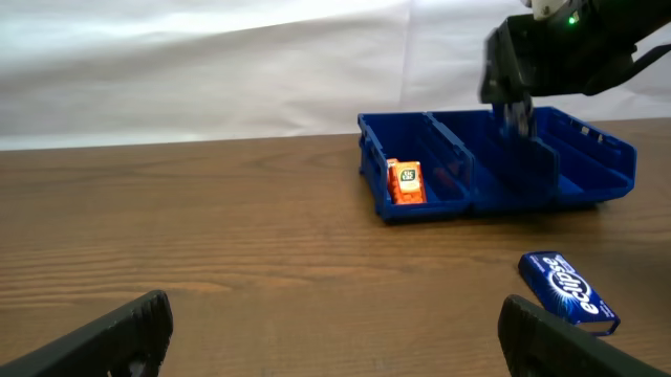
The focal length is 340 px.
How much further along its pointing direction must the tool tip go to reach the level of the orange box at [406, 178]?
approximately 29.9 centimeters

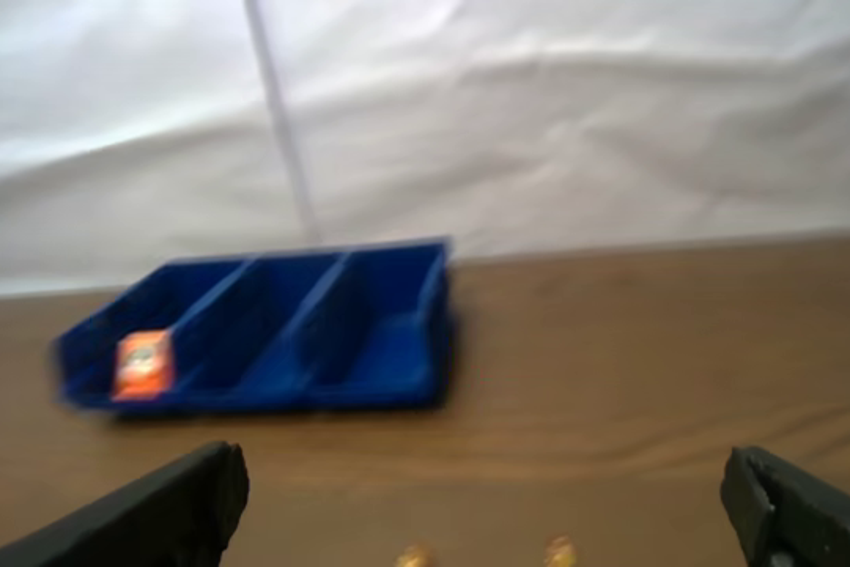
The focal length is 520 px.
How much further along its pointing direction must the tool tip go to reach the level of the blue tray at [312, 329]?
approximately 25.5 centimeters

